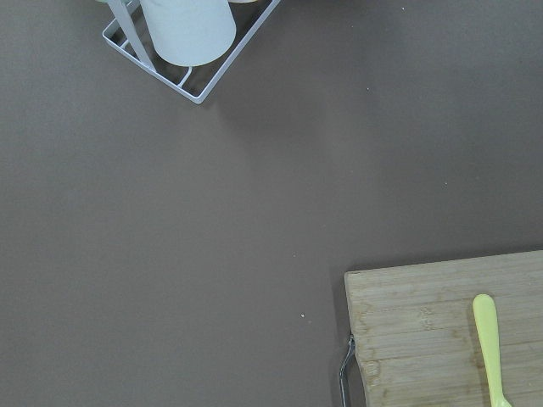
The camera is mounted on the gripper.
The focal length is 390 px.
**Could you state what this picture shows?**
The picture shows a largely empty grey-brown surface with part of a light-coloured rack holding a white item at the top and a wooden board bearing a yellow-green utensil at the lower right.

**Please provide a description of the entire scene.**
The photo shows a plain grey-brown surface seen from above. A wooden board with a metal handle lies in the lower right corner, with a yellow-green utensil handle resting on it. At the top left, a light-coloured wire rack holds a white item that resembles a cup.

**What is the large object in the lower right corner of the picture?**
A wooden board

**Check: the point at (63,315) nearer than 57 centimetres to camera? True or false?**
True.

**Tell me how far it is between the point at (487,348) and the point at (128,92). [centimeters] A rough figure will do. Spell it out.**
Forty-five centimetres.

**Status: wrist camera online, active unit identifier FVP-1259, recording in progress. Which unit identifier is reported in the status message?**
The reported unit identifier is FVP-1259.

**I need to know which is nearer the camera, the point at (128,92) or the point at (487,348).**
The point at (487,348).

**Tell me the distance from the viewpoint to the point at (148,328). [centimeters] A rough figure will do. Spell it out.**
Thirty-nine centimetres.

